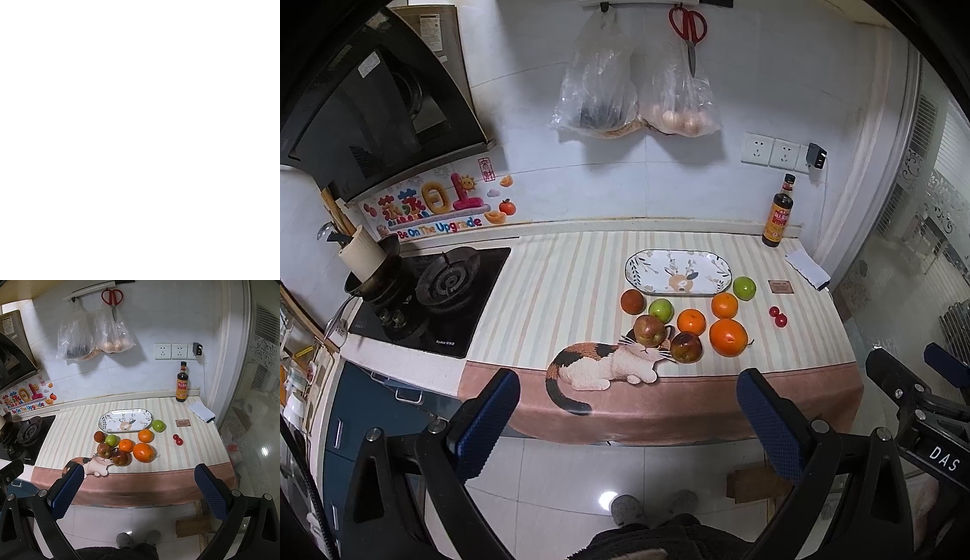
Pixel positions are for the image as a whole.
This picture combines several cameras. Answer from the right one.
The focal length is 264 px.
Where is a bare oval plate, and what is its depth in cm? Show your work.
Pixel: (676, 273)
Edges: (624, 272), (731, 274)
Span in pixels = √((731 − 624)² + (274 − 272)²) = 107 px
Physical span ≈ 27.7 cm
Depth = focal length × physical span ÷ span in pixels = 264 × 27.7 ÷ 107 = 68.3 cm
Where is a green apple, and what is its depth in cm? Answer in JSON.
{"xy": [660, 310], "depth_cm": 55.4}
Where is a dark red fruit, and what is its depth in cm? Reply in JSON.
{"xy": [632, 301], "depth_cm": 57.9}
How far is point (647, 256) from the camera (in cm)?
70.0
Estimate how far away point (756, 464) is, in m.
0.92
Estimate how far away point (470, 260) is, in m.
0.69
